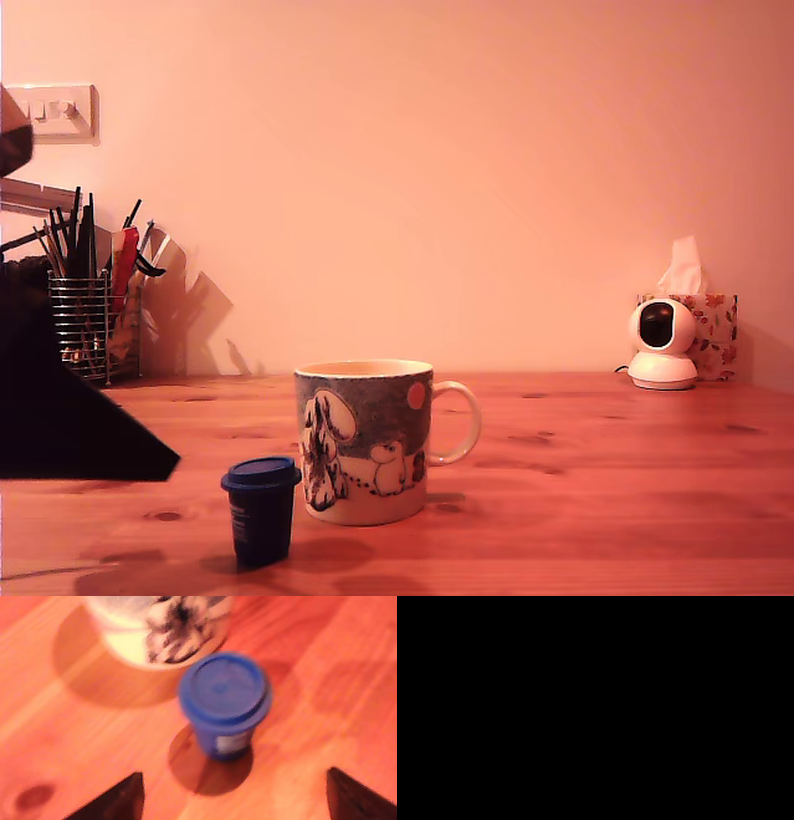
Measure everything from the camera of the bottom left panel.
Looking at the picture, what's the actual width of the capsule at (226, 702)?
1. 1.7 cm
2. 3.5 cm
2. 3.5 cm
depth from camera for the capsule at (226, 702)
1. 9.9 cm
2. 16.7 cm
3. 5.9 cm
2. 16.7 cm
